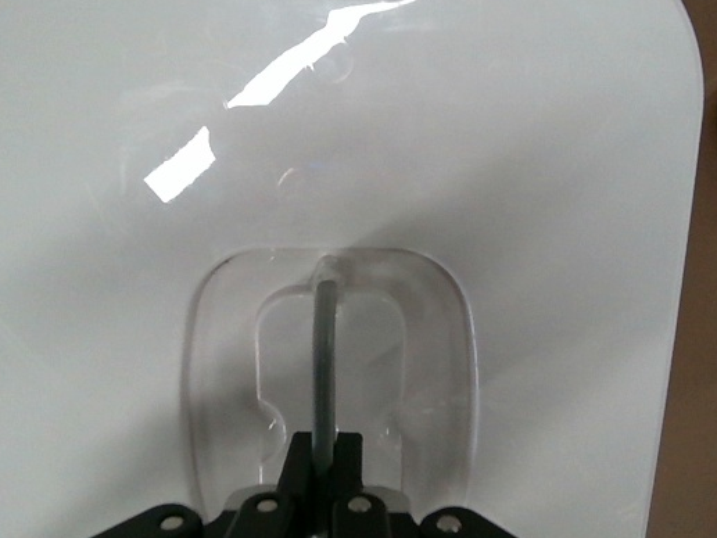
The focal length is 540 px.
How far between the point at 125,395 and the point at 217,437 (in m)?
0.034

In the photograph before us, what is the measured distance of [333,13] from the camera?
15.4 centimetres

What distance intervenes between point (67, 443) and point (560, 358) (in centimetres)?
16.9

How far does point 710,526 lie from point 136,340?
66.5 centimetres

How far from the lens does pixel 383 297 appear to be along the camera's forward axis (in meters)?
0.184

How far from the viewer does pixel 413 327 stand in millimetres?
186

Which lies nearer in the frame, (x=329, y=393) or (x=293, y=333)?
(x=329, y=393)

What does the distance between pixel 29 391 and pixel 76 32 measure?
0.367 feet

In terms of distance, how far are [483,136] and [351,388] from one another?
96mm

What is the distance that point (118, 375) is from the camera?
0.176m

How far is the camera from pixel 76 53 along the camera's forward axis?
0.151 metres

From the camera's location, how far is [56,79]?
0.499 ft

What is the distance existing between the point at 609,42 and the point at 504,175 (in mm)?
50

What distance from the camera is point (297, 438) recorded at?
6.09 inches

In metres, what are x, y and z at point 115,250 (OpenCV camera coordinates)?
(-0.075, -0.006, 0.166)

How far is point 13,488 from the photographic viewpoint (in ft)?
0.581

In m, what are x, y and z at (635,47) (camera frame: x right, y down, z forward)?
(0.085, -0.068, 0.162)

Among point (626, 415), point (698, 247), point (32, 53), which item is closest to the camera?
point (32, 53)

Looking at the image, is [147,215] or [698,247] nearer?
[147,215]

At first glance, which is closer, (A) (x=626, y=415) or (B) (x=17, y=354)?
(B) (x=17, y=354)

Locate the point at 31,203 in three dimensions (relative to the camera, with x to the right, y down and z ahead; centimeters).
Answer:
(-9.8, -2.0, 15.9)

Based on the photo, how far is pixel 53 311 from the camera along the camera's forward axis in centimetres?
16.8

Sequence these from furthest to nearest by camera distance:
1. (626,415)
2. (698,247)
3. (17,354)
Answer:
1. (698,247)
2. (626,415)
3. (17,354)
